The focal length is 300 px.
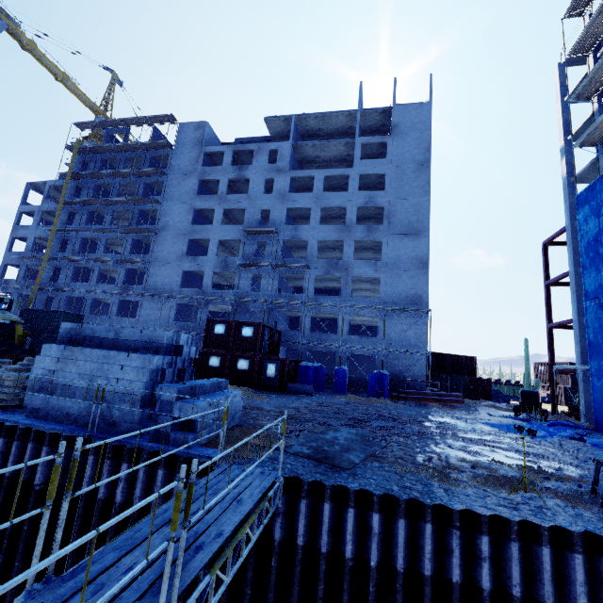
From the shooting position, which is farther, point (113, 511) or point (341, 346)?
point (341, 346)

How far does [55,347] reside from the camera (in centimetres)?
943

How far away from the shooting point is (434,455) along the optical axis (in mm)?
9602

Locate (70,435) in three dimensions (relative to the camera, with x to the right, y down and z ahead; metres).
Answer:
(-6.11, 3.55, 7.97)

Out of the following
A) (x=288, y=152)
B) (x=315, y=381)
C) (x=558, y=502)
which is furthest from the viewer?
(x=288, y=152)

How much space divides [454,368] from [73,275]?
5017 centimetres

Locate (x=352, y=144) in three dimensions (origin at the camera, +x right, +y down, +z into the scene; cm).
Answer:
(611, -1867, 3588)

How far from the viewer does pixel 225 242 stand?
125ft

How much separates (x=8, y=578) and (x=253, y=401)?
1062 centimetres

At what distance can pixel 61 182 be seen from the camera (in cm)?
4316

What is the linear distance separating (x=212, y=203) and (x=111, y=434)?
1318 inches

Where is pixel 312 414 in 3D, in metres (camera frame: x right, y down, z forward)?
(0.56, 5.85, 15.67)

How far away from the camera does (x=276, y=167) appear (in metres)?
36.4

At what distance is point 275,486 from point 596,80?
32.8 meters

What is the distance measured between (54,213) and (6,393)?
1841 inches

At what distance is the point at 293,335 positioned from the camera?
31.7 meters

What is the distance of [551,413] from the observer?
26.1 meters

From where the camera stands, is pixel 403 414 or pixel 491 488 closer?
pixel 491 488

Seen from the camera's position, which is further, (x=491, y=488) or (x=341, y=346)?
(x=341, y=346)

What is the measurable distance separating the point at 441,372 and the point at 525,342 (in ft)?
38.9

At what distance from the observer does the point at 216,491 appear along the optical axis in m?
5.54

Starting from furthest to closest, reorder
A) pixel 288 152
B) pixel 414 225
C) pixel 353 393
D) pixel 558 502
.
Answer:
pixel 288 152 → pixel 414 225 → pixel 353 393 → pixel 558 502

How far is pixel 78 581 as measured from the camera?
3143 mm
